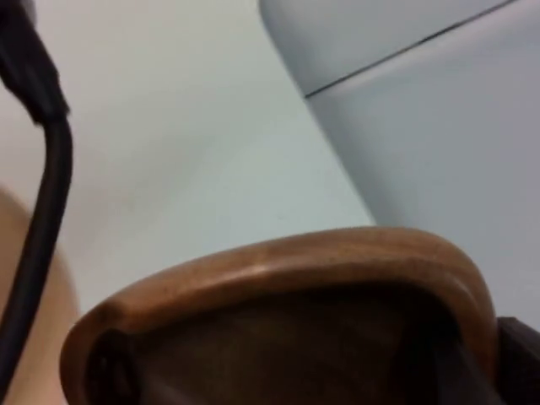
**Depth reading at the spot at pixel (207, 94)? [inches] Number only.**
18

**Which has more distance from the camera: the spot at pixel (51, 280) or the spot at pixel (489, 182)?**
spot at pixel (489, 182)

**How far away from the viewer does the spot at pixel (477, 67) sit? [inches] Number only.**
17

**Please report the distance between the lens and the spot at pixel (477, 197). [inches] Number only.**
19

